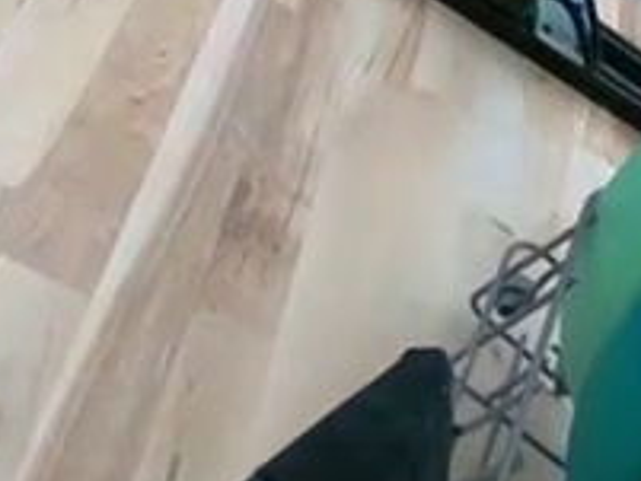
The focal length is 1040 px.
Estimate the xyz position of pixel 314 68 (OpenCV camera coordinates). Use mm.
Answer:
(-2, -104, 627)

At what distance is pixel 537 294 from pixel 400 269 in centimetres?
7.8

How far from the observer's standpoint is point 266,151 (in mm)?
575

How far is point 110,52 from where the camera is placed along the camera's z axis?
0.56 m

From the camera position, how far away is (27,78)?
0.52 m

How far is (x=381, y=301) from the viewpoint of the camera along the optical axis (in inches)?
22.04

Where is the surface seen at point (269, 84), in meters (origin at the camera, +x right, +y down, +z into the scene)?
(-0.027, -0.090, 0.602)

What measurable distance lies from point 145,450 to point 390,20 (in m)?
0.35

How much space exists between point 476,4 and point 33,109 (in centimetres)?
34.6

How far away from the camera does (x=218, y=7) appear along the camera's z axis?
24.15 inches

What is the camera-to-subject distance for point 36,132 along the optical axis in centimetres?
50.8

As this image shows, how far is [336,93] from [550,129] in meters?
0.18

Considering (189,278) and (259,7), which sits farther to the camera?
(259,7)

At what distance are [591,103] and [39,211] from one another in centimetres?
44.1

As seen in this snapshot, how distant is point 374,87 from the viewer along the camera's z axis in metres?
0.65

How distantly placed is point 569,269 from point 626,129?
32.1cm

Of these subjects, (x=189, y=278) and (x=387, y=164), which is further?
(x=387, y=164)

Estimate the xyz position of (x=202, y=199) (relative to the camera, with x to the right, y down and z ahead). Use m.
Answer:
(-0.057, -0.021, 0.536)

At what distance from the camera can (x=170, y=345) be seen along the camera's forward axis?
0.48 metres

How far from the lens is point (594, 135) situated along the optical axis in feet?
2.45
